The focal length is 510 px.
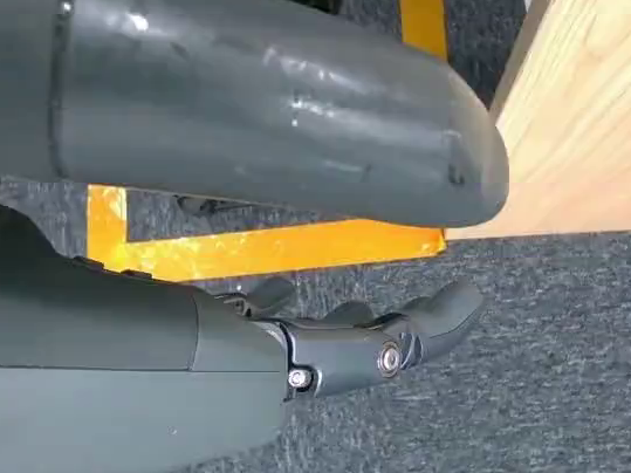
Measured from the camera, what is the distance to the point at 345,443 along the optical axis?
684 millimetres

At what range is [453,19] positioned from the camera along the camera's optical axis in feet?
2.446

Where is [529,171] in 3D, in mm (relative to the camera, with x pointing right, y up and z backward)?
(163, 50, -375)

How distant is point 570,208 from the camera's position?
1.702 feet

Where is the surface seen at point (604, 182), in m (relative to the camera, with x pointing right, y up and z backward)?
(0.246, 0.046, -0.414)

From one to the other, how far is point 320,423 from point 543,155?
49.4cm

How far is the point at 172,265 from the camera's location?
29.84 inches

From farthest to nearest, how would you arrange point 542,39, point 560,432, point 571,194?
1. point 560,432
2. point 571,194
3. point 542,39

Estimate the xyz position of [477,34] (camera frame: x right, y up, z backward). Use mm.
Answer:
(243, 303, -737)

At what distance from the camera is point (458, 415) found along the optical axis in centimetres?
66.7

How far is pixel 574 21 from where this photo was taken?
0.595ft

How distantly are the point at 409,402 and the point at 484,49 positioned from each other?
519mm

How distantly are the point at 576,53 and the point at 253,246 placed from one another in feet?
1.901

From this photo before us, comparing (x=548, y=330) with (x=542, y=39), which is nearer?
(x=542, y=39)

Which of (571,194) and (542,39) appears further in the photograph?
(571,194)

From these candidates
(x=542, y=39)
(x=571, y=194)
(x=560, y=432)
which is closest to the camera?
(x=542, y=39)

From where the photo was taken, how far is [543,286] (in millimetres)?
672

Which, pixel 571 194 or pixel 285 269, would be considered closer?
pixel 571 194

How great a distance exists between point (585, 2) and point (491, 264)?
551 millimetres

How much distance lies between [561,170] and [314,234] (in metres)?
0.402

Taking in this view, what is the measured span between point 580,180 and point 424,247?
1.020 ft

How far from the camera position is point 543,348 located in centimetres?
66.2

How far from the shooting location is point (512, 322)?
672 millimetres
